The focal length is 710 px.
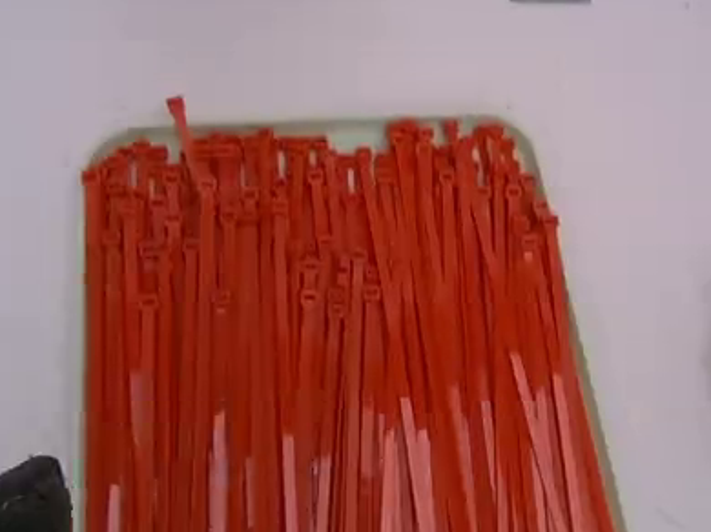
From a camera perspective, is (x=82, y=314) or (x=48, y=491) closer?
(x=48, y=491)

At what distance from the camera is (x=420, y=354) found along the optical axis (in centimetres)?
38.1

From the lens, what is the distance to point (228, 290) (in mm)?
377

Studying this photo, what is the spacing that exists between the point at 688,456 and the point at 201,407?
264 mm

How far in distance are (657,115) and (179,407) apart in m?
0.357

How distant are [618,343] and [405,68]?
0.718 ft

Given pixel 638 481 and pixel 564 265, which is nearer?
pixel 638 481

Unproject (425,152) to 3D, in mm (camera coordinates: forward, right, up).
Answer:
(419, 42, 68)

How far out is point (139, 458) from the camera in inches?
13.77

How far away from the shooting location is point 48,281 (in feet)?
1.254

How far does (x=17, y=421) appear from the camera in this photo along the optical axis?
0.356m

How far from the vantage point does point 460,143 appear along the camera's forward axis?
43.0 cm

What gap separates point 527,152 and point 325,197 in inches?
5.18

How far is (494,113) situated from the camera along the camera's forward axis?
45.5cm

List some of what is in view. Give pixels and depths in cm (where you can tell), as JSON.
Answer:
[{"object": "bright red plastic cable ties", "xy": [336, 390]}, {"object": "pale rectangular tray", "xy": [595, 409], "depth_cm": 38.3}]

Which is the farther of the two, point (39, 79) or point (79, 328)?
point (39, 79)

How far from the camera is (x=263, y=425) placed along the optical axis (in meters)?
0.360

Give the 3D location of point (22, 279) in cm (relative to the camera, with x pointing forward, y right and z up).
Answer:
(38.2, -17.2, -0.7)
